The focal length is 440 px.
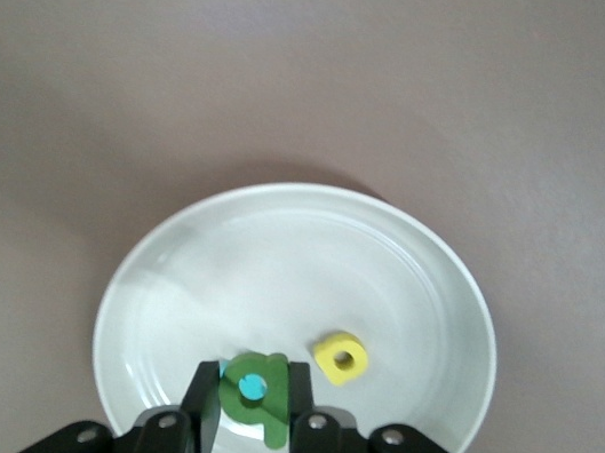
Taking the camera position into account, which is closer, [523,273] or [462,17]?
[462,17]

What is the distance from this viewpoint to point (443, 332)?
228mm

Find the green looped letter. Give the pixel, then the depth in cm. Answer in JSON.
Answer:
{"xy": [270, 406], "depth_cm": 15.0}

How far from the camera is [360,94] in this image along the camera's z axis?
204 millimetres

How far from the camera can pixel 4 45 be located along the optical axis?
194 millimetres

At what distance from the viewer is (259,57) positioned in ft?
0.650

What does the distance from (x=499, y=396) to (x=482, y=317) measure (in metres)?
0.074

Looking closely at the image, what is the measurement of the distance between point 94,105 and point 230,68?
0.067m

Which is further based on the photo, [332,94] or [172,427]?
[332,94]

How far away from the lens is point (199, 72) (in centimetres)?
19.9

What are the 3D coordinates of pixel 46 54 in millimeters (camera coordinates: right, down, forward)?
(-117, -78, 196)

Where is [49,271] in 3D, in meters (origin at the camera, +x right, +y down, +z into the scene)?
(-0.133, 0.024, 0.227)

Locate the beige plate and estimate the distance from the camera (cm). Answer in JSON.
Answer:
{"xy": [283, 260], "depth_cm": 22.1}

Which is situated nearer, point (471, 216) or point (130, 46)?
point (130, 46)

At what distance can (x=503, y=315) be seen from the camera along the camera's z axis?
238 millimetres

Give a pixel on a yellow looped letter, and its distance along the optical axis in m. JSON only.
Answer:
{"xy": [343, 358], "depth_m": 0.239}

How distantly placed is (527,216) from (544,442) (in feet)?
0.463

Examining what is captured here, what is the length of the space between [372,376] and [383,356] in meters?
0.014

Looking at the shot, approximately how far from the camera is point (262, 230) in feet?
0.696

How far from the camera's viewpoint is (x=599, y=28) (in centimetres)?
19.8
